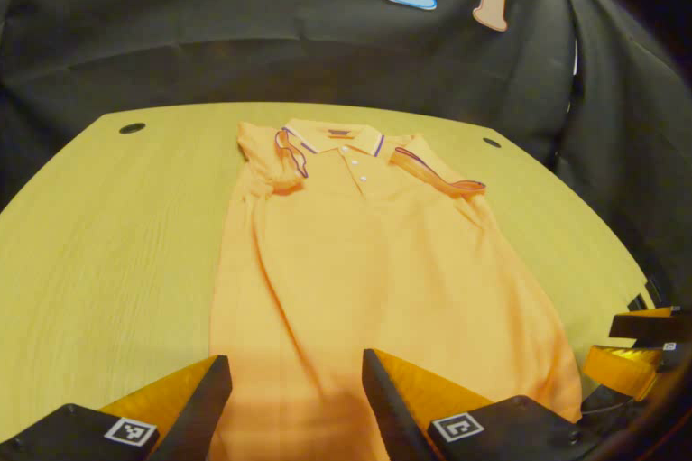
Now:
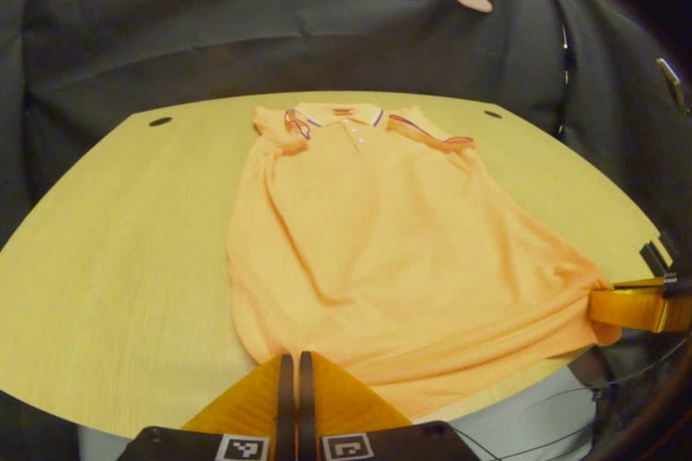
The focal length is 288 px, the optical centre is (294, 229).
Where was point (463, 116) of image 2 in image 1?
[462, 144]
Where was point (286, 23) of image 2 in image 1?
[284, 24]
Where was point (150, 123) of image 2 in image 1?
[123, 128]
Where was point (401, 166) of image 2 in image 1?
[407, 215]
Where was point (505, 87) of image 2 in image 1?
[506, 112]
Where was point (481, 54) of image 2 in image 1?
[486, 76]
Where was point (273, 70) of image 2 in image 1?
[263, 76]
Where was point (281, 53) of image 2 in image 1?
[273, 57]
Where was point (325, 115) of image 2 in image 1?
[320, 139]
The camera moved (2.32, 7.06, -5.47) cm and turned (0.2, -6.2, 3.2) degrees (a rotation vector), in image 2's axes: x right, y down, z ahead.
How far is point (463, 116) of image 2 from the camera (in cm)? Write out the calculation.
Same point in image 1: (462, 144)
Lens distortion: too large to triangulate
Estimated depth ≈ 56.9 cm
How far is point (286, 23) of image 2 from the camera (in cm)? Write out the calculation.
Same point in image 1: (284, 24)
Lens distortion: too large to triangulate
Estimated depth ≈ 60.3 cm
